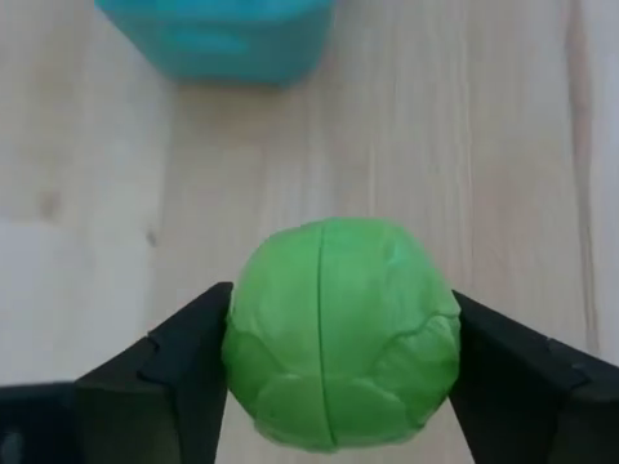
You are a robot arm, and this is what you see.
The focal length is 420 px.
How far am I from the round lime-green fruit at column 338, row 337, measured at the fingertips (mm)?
35

